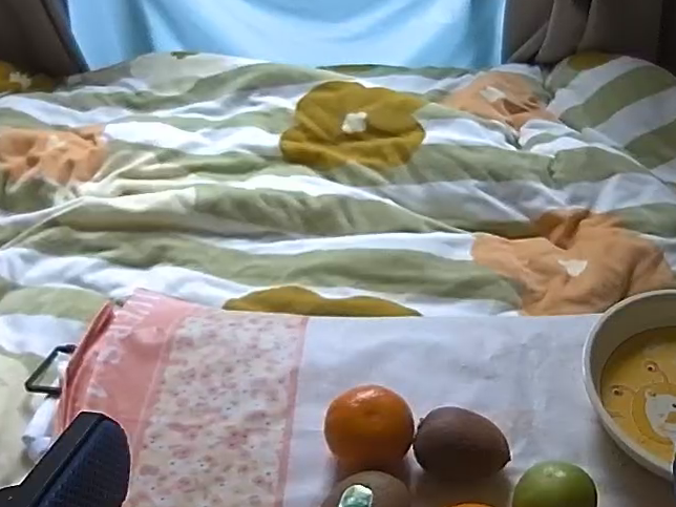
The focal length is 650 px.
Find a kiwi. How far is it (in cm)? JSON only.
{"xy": [457, 444], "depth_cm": 37.9}
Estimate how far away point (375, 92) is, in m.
1.151
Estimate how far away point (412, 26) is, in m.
1.573
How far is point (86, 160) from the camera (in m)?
1.032
